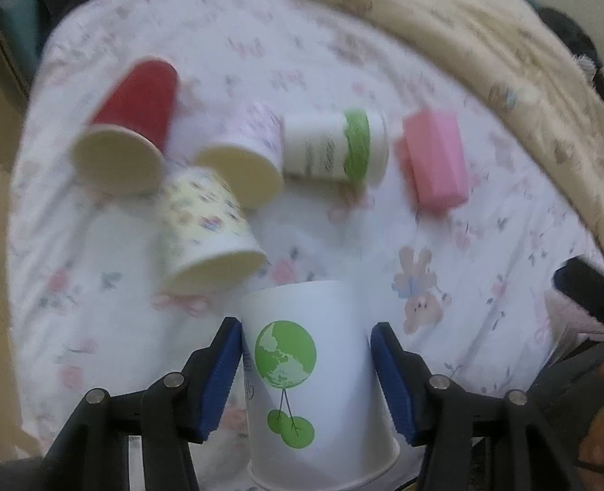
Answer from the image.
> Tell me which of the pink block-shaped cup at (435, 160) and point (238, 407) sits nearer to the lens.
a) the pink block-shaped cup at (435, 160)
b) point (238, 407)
b)
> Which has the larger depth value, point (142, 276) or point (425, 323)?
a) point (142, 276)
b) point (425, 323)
b)
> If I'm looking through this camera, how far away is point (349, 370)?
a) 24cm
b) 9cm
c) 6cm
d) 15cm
b)
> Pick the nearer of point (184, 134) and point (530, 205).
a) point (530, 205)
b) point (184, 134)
b)
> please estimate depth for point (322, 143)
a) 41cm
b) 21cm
b)
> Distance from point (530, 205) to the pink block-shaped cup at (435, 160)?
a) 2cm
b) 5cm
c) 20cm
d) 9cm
c)
